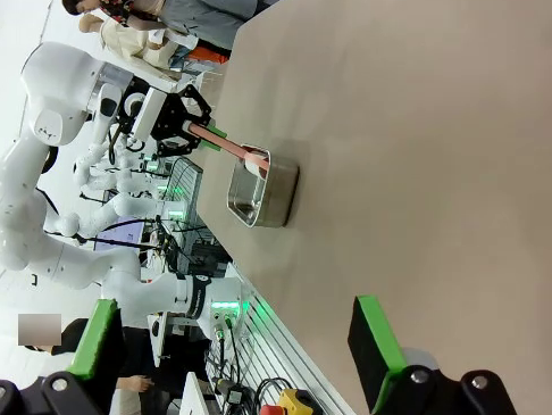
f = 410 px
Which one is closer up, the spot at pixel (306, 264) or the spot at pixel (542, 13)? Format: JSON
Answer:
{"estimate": "spot at pixel (542, 13)"}
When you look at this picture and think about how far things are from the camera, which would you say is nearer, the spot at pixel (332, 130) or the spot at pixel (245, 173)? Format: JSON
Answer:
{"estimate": "spot at pixel (332, 130)"}
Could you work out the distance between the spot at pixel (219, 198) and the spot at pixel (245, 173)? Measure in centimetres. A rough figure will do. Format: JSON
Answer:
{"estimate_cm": 27}
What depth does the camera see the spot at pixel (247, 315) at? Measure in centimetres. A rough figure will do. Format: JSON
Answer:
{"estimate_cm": 111}
